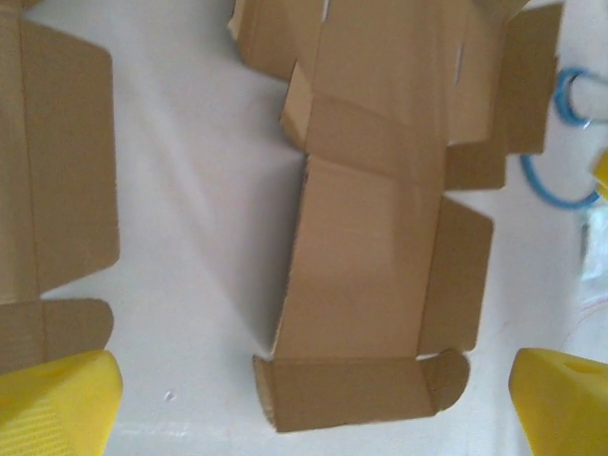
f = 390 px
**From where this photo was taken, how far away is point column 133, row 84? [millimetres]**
Approximately 236 millimetres.

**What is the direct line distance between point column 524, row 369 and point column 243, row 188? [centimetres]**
Approximately 21.3 centimetres.

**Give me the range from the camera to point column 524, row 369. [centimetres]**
Approximately 8.8 centimetres.

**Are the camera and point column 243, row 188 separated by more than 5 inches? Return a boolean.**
True

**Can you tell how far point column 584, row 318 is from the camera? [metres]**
Approximately 0.485 metres.

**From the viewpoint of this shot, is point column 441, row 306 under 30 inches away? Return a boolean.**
True

